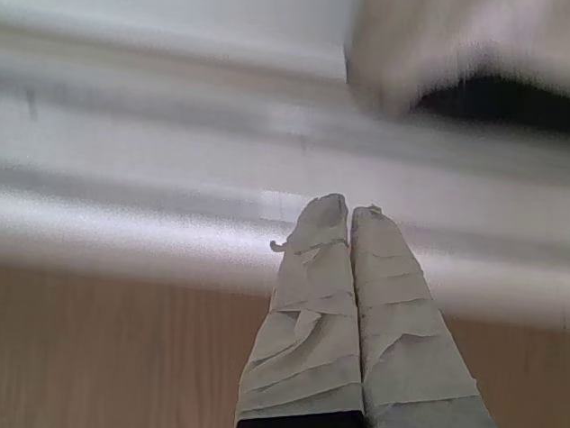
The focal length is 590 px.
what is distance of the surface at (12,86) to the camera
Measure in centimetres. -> 25.7 centimetres
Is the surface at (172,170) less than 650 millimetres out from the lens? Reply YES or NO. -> YES
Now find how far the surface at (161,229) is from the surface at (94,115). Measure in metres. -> 0.061 metres
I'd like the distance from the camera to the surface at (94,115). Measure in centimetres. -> 27.6 centimetres
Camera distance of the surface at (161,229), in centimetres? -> 28.6 centimetres
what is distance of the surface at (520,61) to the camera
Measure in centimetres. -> 21.6 centimetres
